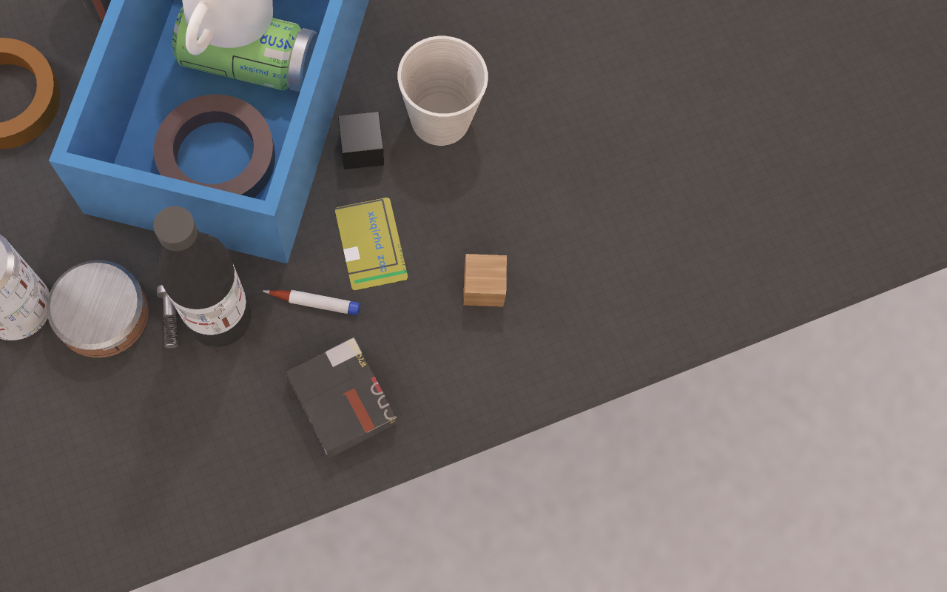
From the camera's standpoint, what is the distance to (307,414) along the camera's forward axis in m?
1.09

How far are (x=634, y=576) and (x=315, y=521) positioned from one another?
504 mm

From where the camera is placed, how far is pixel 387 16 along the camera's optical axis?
125.0cm

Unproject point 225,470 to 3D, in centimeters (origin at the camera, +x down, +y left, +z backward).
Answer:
(15.6, 22.2, -109.8)

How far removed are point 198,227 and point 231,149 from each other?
0.11 meters

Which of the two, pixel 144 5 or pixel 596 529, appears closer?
pixel 144 5

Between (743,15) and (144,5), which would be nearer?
(144,5)

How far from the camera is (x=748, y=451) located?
6.515ft

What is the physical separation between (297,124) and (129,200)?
168mm

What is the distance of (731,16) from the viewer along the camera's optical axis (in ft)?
4.17

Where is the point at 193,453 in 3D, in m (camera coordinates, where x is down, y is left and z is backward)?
(0.141, 0.251, -1.101)

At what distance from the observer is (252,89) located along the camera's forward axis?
3.979 ft

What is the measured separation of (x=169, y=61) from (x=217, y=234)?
8.18 inches

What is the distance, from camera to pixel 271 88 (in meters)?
1.21

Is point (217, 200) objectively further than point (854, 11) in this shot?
No

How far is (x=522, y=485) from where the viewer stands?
1.95 meters

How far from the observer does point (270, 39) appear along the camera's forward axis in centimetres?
115.8
